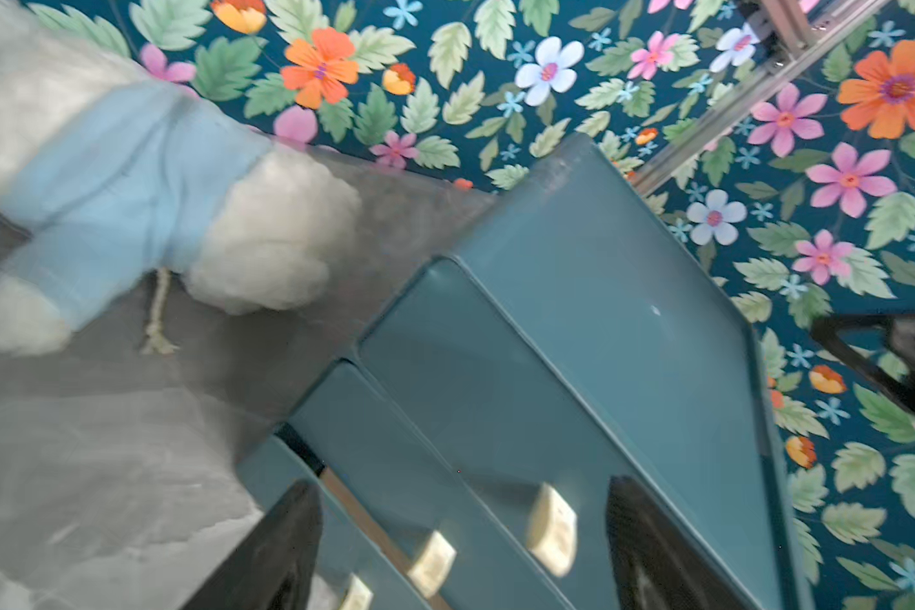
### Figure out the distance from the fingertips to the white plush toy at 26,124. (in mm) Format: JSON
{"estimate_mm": 277}

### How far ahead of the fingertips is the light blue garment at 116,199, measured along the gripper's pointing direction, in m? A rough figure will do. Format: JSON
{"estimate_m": 0.16}

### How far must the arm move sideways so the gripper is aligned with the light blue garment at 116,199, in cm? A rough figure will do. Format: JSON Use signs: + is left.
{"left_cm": 19}

